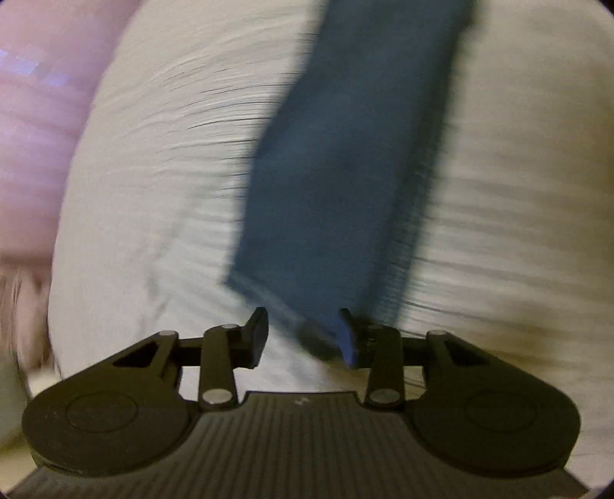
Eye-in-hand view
Pixel (471, 69) is at a depth of 6.8 in.
The camera sees pixel (467, 137) at a depth of 6.9 in.
Looking at pixel (505, 68) and pixel (185, 192), the one further back is pixel (185, 192).
